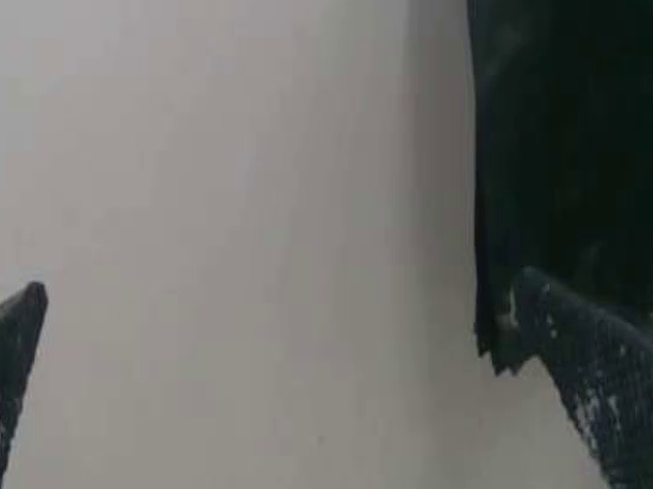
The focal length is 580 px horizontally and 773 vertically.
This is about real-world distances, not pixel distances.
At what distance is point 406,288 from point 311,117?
136mm

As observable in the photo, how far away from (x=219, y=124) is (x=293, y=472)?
23.7 centimetres

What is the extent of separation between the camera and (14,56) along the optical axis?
39.5 centimetres

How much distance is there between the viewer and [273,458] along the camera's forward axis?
50.2 cm

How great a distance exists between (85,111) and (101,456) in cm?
21.5

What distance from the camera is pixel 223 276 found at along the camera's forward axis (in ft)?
1.493

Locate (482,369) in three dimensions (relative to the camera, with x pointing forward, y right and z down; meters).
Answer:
(0.535, 0.133, 0.082)

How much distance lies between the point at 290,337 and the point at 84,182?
7.45 inches

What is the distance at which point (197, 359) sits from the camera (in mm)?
464

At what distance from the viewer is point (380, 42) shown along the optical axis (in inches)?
18.14

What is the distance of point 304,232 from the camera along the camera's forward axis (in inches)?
18.36

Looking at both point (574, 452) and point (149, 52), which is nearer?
point (149, 52)

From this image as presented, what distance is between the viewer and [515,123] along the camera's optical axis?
1.377 ft

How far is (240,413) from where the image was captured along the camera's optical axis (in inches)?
19.07

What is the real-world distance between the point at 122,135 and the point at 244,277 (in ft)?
0.416

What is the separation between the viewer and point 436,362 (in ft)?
1.714

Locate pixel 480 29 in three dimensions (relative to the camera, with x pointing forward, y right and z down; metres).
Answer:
(0.414, 0.102, -0.110)

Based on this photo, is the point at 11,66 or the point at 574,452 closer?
the point at 11,66

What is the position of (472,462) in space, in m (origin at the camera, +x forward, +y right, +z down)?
(0.546, 0.127, 0.146)
